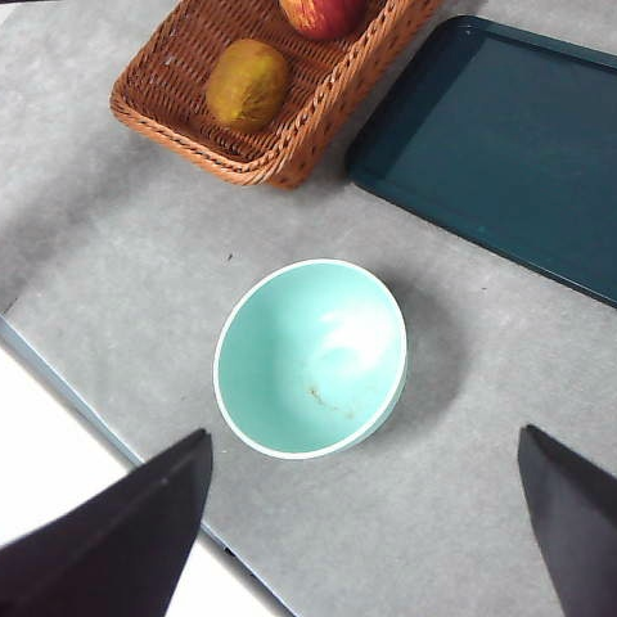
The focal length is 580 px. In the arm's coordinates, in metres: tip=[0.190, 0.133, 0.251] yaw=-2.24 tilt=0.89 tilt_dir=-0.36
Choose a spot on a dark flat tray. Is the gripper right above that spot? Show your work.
Dark flat tray: at (566, 160)
Spot straight below the gripper: (506, 540)
Offset right in the picture ~ 0.063 m
Offset up in the picture ~ 0.233 m
Picture right, in the arm's axes = (cos(yaw), sin(yaw)) = (cos(-2.24), sin(-2.24)) = (-0.620, -0.784)
Picture up, in the arm's axes = (-sin(yaw), cos(yaw)) = (0.784, -0.620)
Move = offset right * picture right + offset up * picture up = 0.063 * (-0.620, -0.784) + 0.233 * (0.784, -0.620) = (0.144, -0.194) m
New position = tip + move = (0.190, 0.133) + (0.144, -0.194) = (0.334, -0.061) m
Distance to move = sqrt(0.144**2 + (-0.194)**2) = 0.242 m
Lined up (within 0.02 m)? 0.242 >= 0.02, so no
